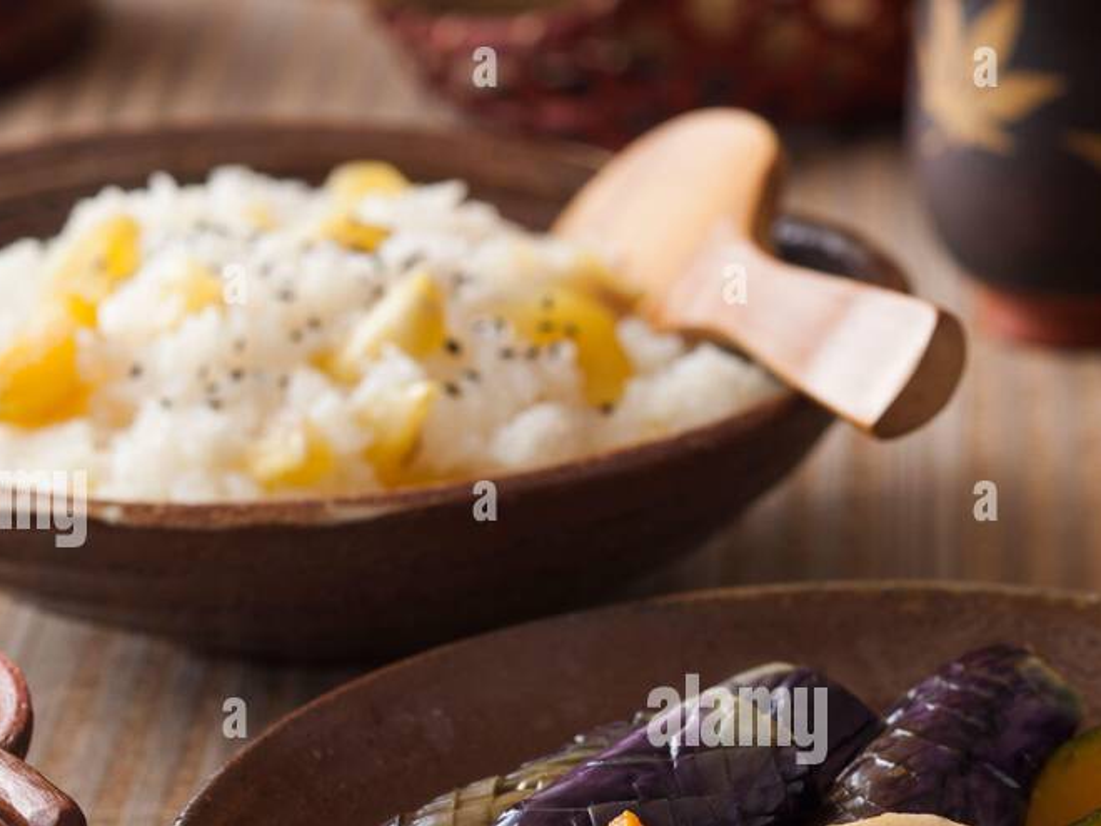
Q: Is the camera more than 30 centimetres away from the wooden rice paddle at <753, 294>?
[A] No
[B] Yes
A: B
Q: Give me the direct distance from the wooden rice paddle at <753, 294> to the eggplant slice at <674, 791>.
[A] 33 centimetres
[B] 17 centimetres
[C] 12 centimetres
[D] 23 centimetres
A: B
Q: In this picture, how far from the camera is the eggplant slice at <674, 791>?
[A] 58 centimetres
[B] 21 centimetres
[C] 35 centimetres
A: A
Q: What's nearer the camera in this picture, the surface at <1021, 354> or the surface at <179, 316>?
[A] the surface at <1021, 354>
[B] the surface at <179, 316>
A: B
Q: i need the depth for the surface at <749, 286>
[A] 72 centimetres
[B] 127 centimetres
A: A
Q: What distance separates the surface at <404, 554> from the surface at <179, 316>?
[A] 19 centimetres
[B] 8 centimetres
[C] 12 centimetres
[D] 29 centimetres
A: B
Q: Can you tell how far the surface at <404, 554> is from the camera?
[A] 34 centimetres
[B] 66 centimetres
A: B
